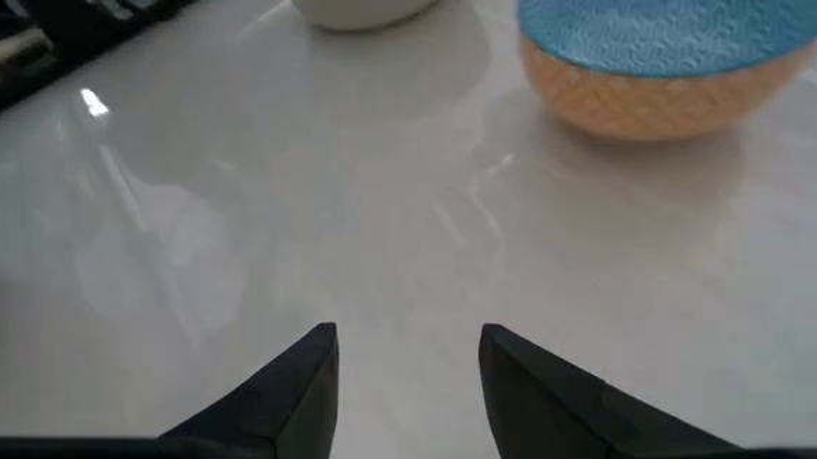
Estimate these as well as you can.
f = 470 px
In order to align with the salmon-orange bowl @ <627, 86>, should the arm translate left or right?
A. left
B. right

B. right

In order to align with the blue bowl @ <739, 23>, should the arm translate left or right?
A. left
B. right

B. right

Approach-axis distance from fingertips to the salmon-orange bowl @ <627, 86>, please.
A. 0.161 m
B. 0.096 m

B. 0.096 m

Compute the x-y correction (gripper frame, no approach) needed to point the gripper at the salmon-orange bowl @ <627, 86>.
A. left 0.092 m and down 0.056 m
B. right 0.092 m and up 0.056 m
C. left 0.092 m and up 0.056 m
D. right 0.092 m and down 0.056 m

B. right 0.092 m and up 0.056 m

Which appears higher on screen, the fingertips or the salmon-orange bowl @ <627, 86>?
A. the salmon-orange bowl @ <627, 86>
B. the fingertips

A. the salmon-orange bowl @ <627, 86>

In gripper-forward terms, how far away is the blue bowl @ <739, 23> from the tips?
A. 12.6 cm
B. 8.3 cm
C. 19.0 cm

A. 12.6 cm

